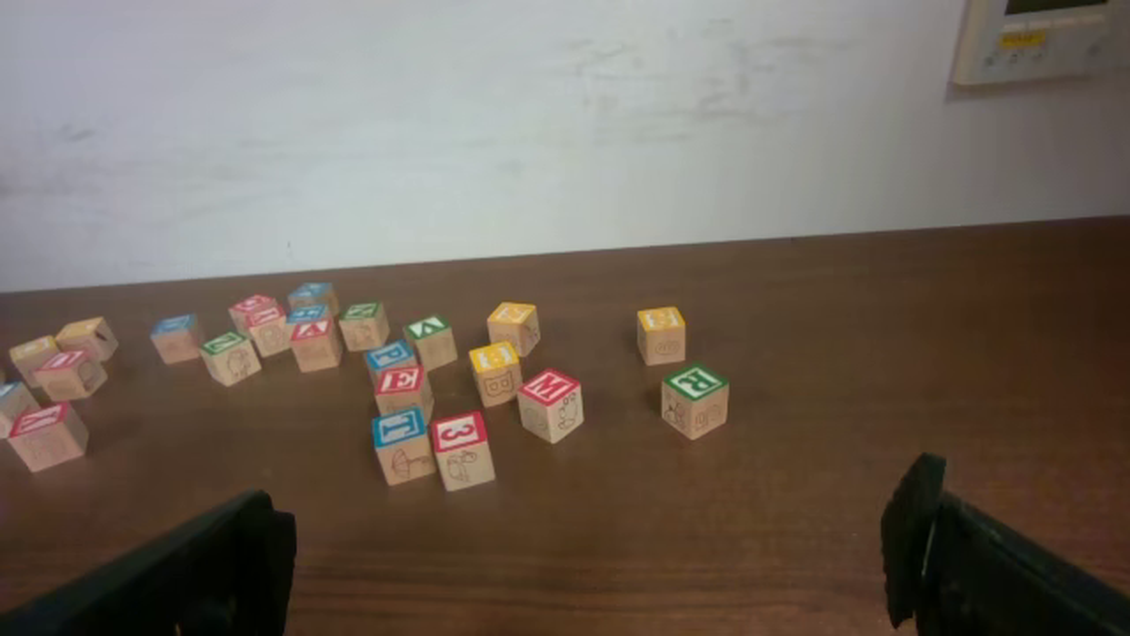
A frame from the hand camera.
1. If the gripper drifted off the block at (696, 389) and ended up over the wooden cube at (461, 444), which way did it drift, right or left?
Left
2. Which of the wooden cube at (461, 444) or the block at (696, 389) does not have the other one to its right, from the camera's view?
The block
